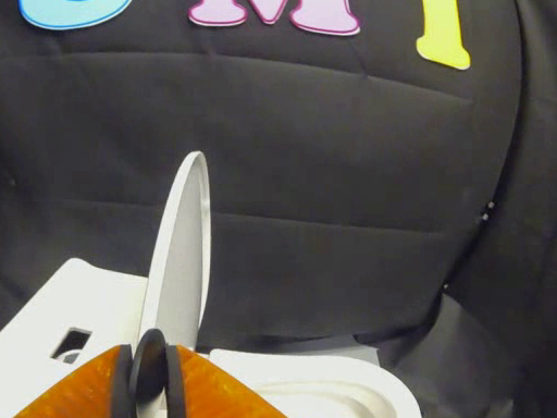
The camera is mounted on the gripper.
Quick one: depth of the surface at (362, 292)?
1003 mm
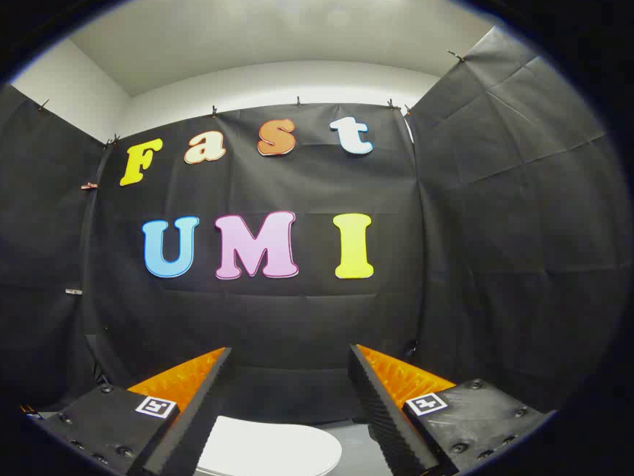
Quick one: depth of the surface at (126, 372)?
755 mm
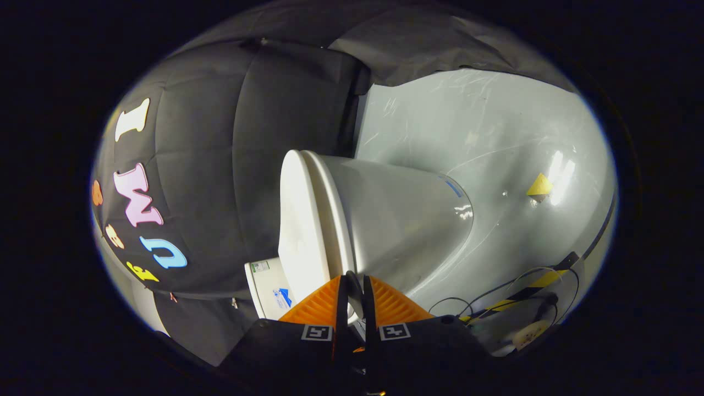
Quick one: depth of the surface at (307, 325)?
65 mm
